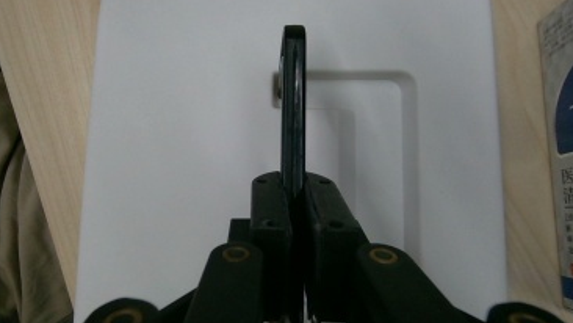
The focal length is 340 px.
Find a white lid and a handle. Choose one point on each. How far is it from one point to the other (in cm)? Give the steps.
White lid: at (182, 143), depth ~ 15.9 cm
Handle: at (293, 104), depth ~ 9.4 cm
Offset across the image ~ 4.5 cm
Depth offset = 15.9 - 9.4 = 6.5 cm
Total distance = sqrt(offset across the image**2 + depth offset**2) = sqrt(4.5**2 + 6.5**2) = 7.9 cm
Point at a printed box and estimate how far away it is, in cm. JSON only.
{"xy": [570, 143], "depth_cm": 14.7}
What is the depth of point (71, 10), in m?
0.200
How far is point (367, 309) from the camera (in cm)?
6.4
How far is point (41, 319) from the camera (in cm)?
28.8
